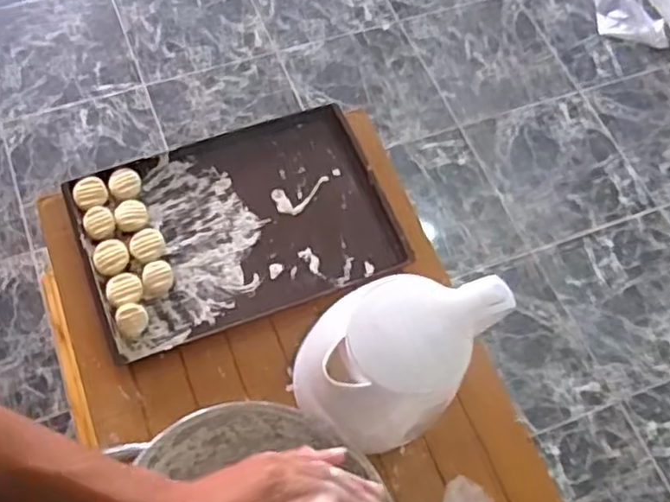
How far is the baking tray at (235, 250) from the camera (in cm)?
79.1
